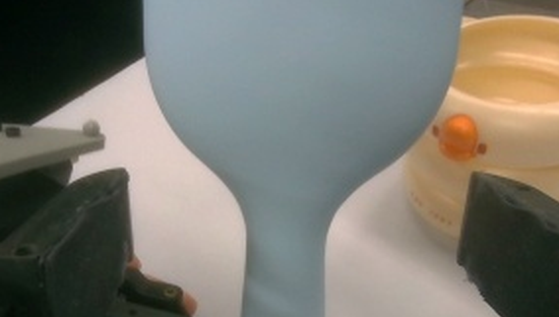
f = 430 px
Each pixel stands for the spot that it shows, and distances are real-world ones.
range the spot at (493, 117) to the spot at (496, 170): 30 mm
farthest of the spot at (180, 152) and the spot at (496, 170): The spot at (180, 152)
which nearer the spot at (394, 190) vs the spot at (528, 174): The spot at (528, 174)
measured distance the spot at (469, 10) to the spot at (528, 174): 1776 mm
